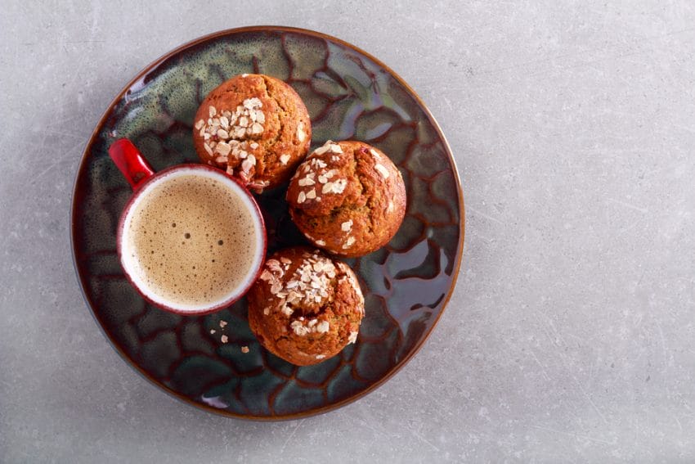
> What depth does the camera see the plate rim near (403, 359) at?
0.489 meters
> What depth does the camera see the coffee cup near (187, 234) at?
0.453 meters
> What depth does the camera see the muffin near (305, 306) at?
0.442 meters
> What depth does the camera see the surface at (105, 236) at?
0.481 meters
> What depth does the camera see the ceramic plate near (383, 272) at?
0.493 meters
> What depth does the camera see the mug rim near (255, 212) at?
0.440 meters
